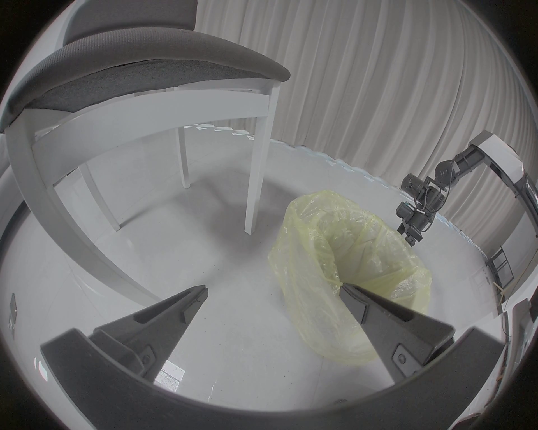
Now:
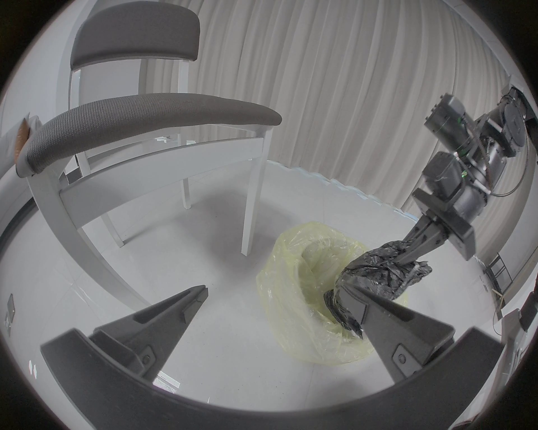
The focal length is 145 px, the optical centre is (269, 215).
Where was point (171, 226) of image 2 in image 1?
[170, 206]
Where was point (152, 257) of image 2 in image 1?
[149, 239]
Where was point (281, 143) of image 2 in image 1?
[284, 121]
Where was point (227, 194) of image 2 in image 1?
[229, 172]
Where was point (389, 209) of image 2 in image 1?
[396, 192]
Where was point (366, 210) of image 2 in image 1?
[373, 192]
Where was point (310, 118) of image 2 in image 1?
[314, 95]
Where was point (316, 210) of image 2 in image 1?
[322, 189]
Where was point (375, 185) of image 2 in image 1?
[382, 166]
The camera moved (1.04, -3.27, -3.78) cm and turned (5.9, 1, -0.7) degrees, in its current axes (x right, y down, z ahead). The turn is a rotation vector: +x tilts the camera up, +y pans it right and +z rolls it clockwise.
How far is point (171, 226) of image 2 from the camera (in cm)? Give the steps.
In image 1: (170, 206)
Lens distortion: too large to triangulate
Depth ≈ 52.8 cm
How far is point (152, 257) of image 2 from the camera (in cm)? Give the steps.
In image 1: (149, 239)
Lens distortion: too large to triangulate
Depth ≈ 40.7 cm
